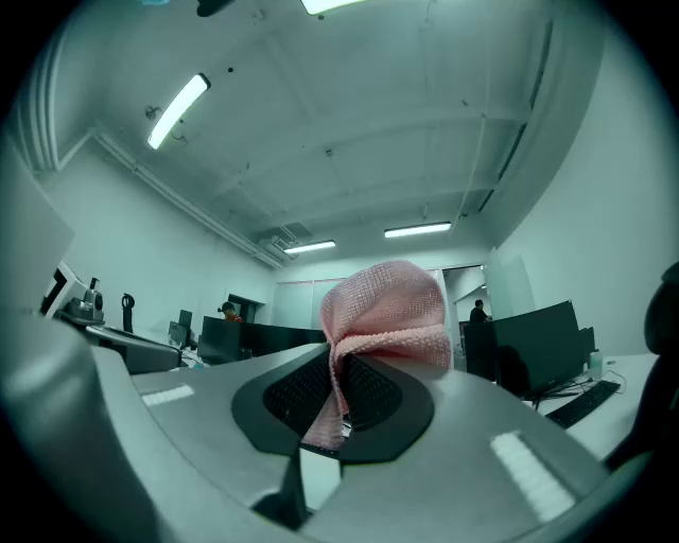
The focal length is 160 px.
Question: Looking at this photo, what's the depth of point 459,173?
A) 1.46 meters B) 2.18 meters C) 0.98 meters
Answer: B)

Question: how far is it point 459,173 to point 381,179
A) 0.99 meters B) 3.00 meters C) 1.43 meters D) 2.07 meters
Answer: C)

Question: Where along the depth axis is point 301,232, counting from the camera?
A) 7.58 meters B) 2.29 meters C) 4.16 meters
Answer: C)

